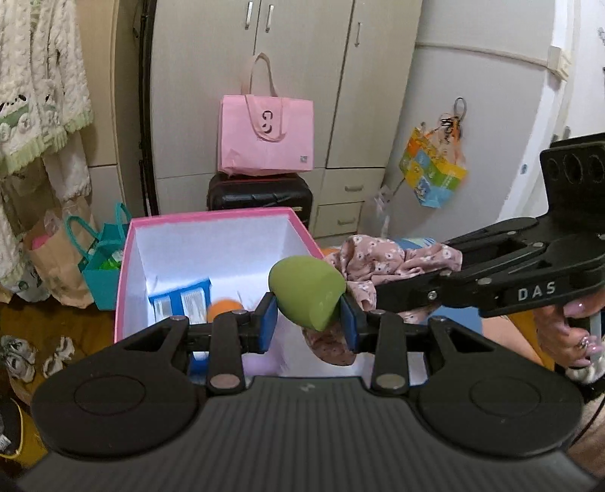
Seen from the camera, pixel (307, 84) lies at a depth of 94.4 centimeters.
A string stretched from pixel (216, 437) to pixel (360, 78) would measure 119.2 centimeters.
Pixel (284, 433) lies at roughly 4.4 centimeters from the camera.
Of the two, pixel (139, 185) and pixel (72, 229), the one nearest the camera is pixel (72, 229).
Ranking pixel (360, 78) and pixel (216, 437) by depth, the farther comes out as pixel (360, 78).
The camera sees pixel (239, 102) at a depth of 83.9 centimeters.
Pixel (284, 433) and pixel (307, 84) are 107.7 centimeters apart.
Pixel (139, 185) lies at a distance from pixel (72, 229) of about 44.3 centimeters.
